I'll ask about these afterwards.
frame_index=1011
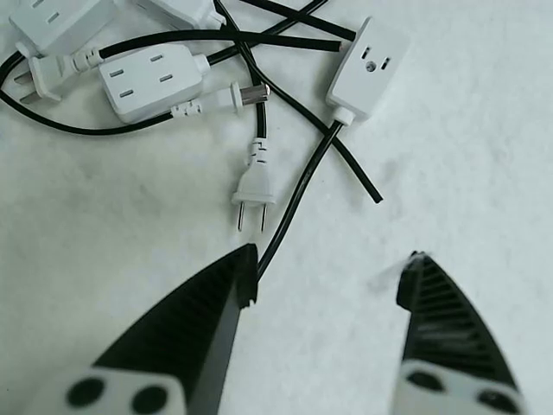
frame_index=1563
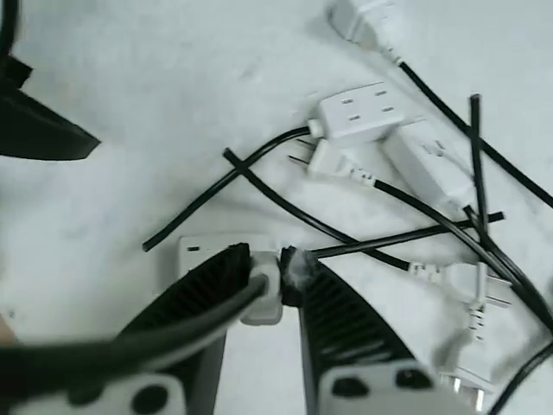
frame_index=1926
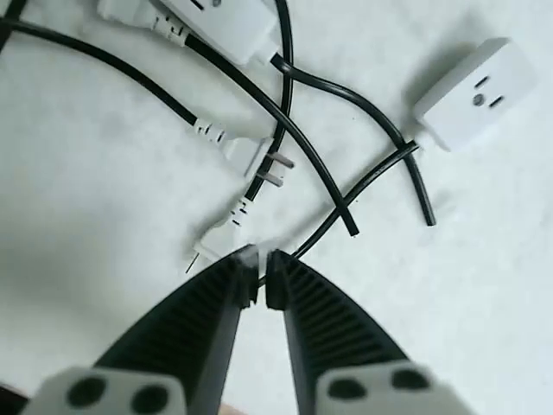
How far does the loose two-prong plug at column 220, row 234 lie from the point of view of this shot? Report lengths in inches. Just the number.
8.4
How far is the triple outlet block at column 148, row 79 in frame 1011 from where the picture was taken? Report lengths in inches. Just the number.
7.9
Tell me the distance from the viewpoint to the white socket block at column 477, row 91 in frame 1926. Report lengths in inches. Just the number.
6.8
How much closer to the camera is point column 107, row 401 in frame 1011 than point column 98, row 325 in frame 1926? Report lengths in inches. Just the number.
6.2
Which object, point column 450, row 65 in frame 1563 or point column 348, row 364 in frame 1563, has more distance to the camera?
point column 450, row 65 in frame 1563
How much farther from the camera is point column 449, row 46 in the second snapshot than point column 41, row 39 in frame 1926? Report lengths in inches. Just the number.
4.0
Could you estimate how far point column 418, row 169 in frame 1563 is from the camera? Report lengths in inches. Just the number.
8.9
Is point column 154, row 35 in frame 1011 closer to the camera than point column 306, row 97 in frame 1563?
Yes.
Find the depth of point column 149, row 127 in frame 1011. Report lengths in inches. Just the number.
8.6
